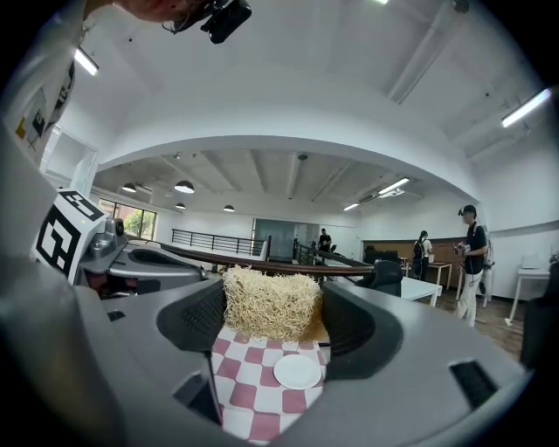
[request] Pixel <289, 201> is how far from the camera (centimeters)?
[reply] 611.4 centimeters.
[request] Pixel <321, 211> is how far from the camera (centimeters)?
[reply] 599.7 centimeters.
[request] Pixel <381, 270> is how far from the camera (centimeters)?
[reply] 68.6 centimeters.
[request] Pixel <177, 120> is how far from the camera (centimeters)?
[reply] 122.3 centimeters.
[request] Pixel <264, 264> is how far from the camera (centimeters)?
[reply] 103.3 centimeters.
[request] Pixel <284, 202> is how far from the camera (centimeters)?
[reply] 610.8 centimeters.
